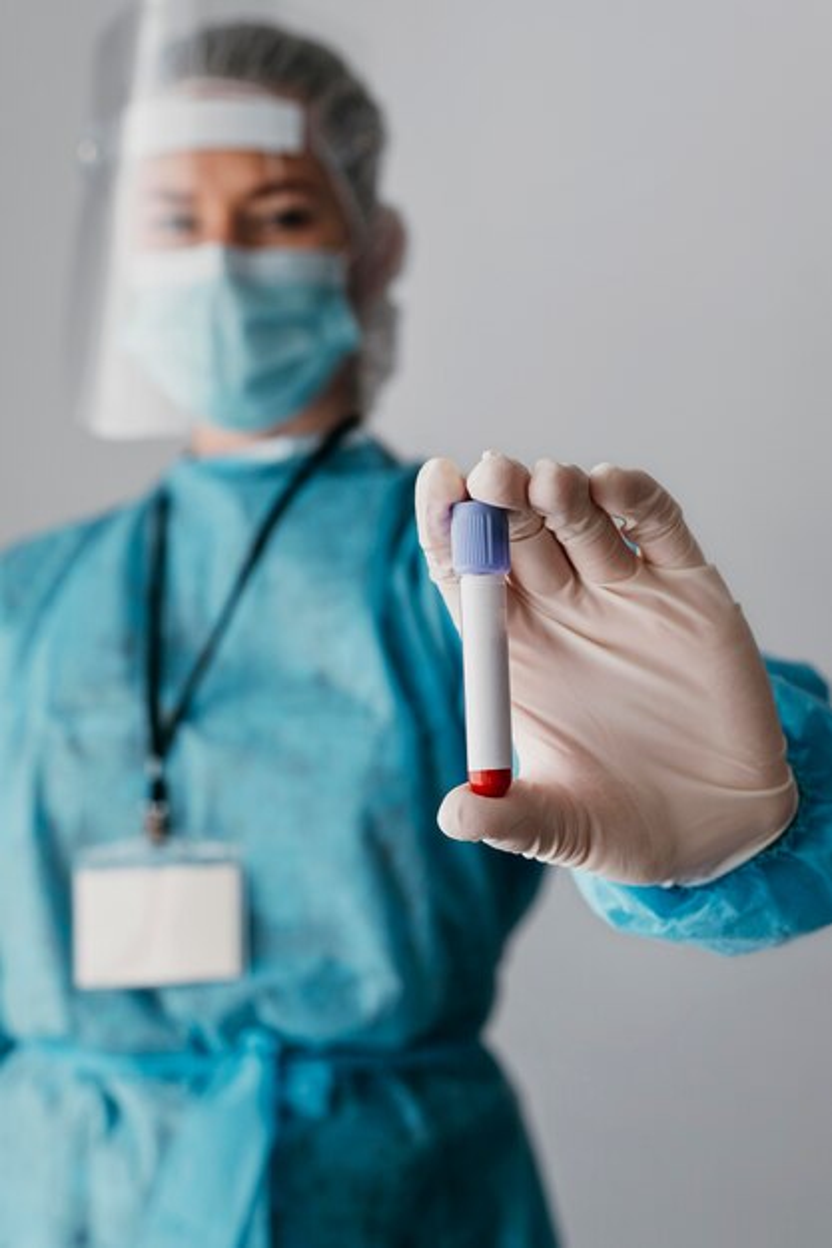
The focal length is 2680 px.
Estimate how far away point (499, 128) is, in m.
1.623
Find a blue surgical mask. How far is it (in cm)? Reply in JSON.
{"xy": [240, 329], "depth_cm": 176.1}
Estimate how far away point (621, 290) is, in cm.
149.4
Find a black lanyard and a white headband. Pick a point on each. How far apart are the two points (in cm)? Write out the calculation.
Black lanyard: pixel (216, 636), depth: about 169.3 cm
White headband: pixel (212, 126), depth: about 177.2 cm
Gap in the image plane: about 33.7 cm
Depth gap = 177.2 - 169.3 = 7.9 cm
Total distance = sqrt(gap in the image plane^2 + depth gap^2) = sqrt(33.7^2 + 7.9^2) = 34.6 cm
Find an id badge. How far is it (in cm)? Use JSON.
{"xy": [158, 916], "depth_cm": 165.4}
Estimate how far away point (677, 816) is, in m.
1.288
